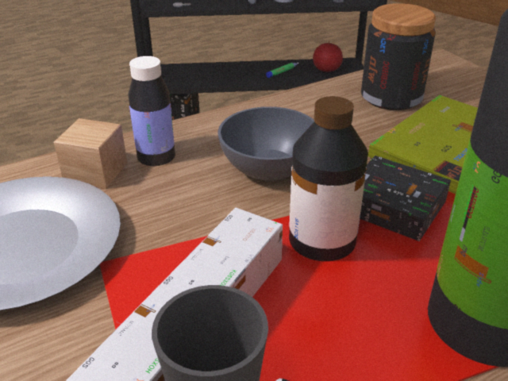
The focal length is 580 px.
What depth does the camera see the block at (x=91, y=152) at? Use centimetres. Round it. About 57cm
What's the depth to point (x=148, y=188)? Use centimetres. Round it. About 59cm
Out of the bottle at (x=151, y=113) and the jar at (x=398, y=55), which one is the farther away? The jar
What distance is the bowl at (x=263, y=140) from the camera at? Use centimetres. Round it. About 65cm
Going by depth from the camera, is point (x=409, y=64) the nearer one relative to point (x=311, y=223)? No
